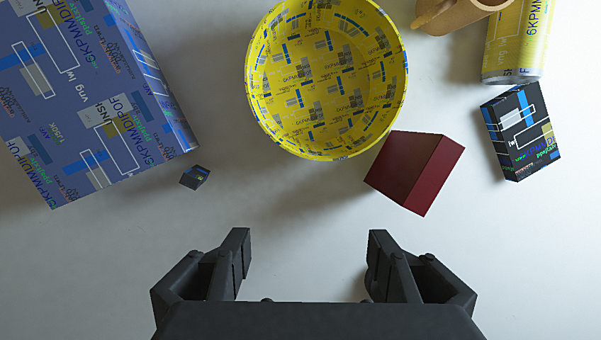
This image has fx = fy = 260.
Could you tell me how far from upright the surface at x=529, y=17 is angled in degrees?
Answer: 62
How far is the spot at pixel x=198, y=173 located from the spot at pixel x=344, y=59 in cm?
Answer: 24.3
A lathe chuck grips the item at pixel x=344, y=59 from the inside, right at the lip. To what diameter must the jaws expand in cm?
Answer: 17.6
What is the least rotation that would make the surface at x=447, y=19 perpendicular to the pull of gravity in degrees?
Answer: 89
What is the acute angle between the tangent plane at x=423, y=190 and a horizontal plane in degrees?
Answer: 0
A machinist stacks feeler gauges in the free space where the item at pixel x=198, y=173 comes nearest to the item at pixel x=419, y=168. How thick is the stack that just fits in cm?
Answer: 22.2
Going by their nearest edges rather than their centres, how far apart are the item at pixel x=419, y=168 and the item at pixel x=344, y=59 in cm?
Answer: 3.5
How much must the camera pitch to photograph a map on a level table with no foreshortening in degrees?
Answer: 13
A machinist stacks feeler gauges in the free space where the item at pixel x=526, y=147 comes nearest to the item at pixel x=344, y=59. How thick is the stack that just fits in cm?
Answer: 16.3
